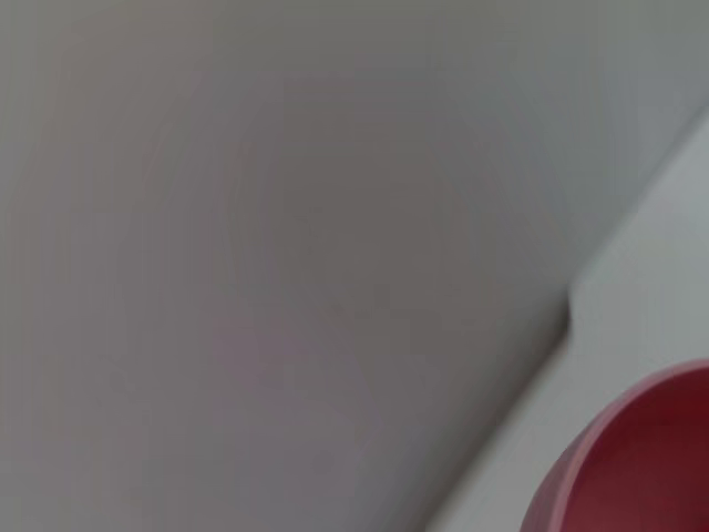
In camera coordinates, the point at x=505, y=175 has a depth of 41.9 centimetres.
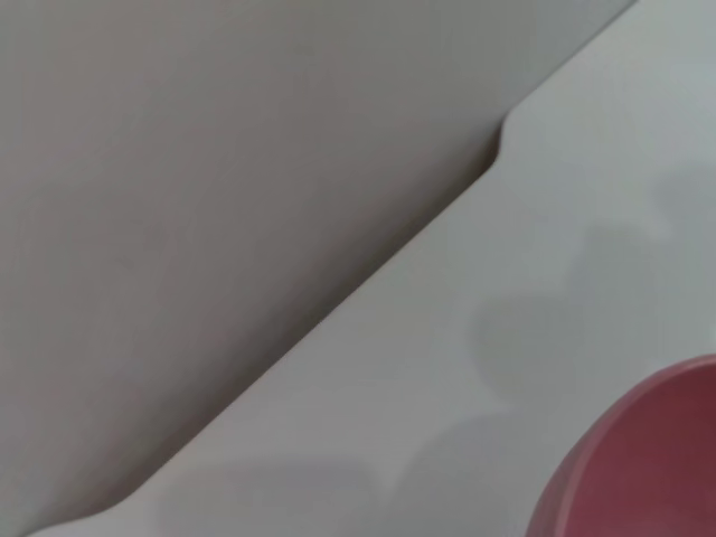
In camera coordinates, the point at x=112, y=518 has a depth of 33.9 centimetres.
